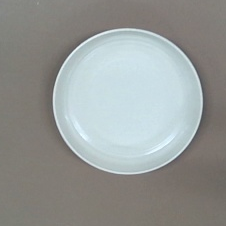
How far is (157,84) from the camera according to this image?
521 mm

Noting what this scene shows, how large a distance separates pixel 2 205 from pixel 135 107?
25.0cm

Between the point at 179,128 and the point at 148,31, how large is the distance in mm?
139

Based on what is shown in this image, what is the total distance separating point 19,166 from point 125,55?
0.224m

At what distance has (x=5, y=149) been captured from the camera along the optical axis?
22.35 inches

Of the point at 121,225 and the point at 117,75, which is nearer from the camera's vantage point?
the point at 117,75

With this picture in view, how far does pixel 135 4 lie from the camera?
1.650 ft

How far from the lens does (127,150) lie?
0.547 metres

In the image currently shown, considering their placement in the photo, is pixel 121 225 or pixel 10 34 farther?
pixel 121 225

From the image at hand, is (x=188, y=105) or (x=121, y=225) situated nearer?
(x=188, y=105)

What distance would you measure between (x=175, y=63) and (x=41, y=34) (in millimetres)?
183

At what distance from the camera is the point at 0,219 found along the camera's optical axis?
59.7cm

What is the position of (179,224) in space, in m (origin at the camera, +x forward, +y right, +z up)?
(0.576, 0.100, -0.166)

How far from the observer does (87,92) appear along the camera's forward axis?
0.531 m

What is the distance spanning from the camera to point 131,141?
545mm

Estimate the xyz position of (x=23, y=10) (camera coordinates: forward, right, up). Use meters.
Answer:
(0.517, -0.118, 0.136)

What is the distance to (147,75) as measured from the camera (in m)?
0.519
